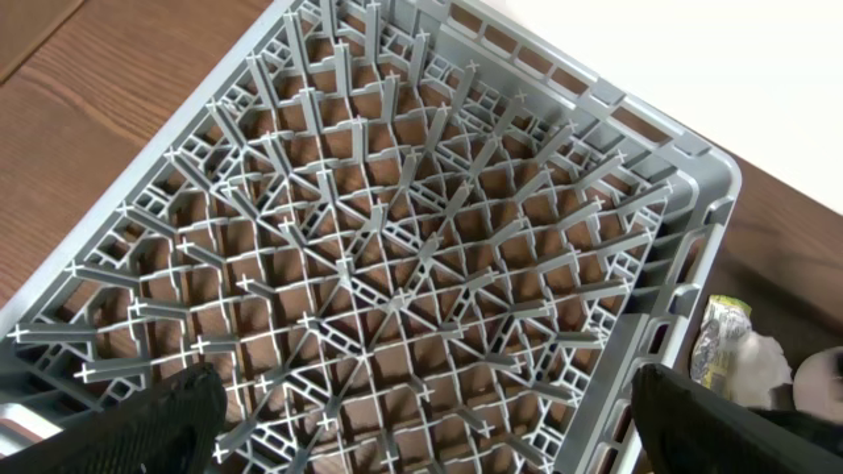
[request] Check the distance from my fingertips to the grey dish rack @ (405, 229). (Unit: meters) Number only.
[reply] 0.343
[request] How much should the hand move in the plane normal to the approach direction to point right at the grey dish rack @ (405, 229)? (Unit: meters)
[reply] 0.020 to the left, 0.112 down
